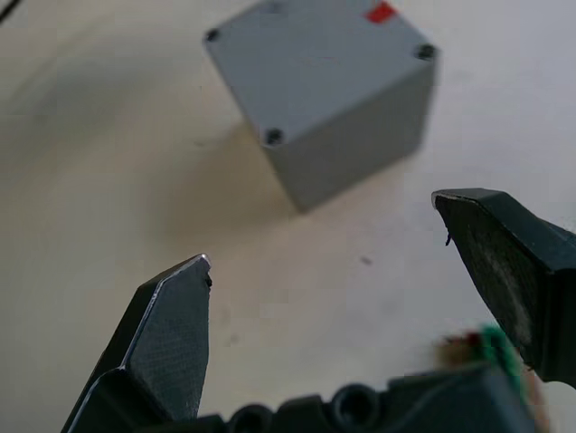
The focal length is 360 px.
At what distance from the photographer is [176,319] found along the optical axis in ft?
0.271

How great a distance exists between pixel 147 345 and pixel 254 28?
0.471 ft

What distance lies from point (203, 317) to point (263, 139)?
71 mm

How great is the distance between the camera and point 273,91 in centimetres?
14.3

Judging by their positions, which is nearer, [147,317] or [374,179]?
[147,317]

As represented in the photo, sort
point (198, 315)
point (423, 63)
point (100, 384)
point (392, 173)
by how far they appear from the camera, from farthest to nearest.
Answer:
1. point (392, 173)
2. point (423, 63)
3. point (198, 315)
4. point (100, 384)

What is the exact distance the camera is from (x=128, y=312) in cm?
7.6

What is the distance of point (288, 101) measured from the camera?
140mm

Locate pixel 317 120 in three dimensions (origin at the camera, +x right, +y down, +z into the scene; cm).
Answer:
(1.1, -3.7, 13.4)

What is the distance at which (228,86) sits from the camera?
15.0 cm

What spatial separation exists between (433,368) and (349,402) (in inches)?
4.08

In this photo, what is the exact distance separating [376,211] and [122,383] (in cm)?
14.2

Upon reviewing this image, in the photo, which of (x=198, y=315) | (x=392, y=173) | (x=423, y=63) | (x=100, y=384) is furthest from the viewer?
(x=392, y=173)

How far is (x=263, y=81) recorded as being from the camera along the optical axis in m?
0.146

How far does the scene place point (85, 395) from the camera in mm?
61

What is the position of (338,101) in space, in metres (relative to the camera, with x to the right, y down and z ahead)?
(0.020, -0.045, 0.136)

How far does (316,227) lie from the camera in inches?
7.18

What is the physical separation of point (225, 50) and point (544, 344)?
155 millimetres

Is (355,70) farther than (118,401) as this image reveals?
Yes

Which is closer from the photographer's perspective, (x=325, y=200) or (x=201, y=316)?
(x=201, y=316)

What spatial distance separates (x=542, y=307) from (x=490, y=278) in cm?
1.7

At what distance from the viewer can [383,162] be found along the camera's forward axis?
177 mm

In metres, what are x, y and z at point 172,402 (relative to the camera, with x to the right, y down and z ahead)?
(-0.023, 0.037, 0.070)
